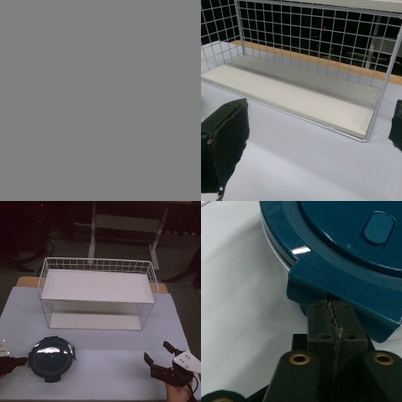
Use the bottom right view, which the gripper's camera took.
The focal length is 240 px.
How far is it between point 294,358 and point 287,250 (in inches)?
1.82

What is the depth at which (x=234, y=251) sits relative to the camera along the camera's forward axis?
194 millimetres

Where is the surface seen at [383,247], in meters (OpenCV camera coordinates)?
(0.034, -0.022, 0.101)

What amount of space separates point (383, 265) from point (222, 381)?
11.0cm

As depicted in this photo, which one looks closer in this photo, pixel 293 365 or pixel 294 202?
pixel 293 365

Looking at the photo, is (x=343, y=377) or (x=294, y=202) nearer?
(x=343, y=377)

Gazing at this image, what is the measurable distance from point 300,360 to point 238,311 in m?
0.11

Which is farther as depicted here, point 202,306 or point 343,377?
point 202,306

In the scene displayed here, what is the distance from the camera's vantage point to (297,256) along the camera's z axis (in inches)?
3.83

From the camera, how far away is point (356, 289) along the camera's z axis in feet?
0.30

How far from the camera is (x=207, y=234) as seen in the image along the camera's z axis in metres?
0.20

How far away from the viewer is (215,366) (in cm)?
14.6

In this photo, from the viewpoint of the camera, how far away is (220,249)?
0.19 meters

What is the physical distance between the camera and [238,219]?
0.698 ft

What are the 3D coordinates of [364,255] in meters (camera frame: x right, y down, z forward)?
(0.025, -0.019, 0.098)

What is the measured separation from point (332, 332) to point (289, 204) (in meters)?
0.07

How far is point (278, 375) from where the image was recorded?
0.06 metres

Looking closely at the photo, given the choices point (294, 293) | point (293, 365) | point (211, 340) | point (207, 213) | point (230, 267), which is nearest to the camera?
point (293, 365)

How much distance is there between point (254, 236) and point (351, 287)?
5.32 inches

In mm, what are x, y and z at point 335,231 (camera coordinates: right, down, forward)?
(14, -29, 103)

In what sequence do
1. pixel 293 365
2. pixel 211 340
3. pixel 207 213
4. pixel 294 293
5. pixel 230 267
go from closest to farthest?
pixel 293 365, pixel 294 293, pixel 211 340, pixel 230 267, pixel 207 213

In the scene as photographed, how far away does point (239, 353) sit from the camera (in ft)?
0.50

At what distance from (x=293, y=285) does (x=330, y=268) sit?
16 mm
